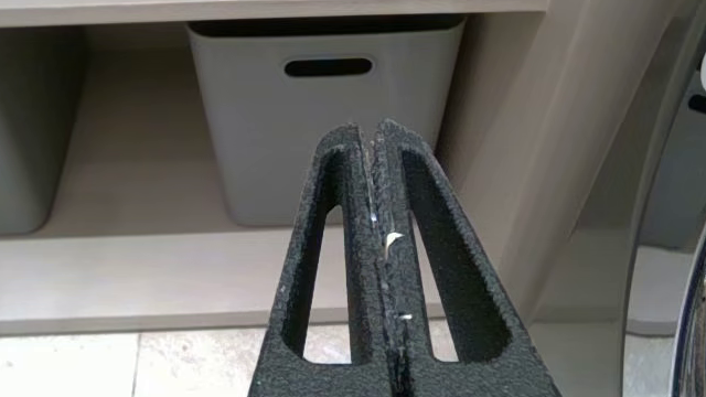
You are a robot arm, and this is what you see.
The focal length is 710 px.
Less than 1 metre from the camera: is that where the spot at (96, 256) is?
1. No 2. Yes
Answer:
2
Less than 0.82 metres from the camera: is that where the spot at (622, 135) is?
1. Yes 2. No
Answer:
1
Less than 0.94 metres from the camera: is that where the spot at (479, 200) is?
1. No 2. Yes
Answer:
2
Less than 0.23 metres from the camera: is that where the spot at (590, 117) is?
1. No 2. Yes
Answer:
1
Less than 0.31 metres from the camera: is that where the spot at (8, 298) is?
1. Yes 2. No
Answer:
2
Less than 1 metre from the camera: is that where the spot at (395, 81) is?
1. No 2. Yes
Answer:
2
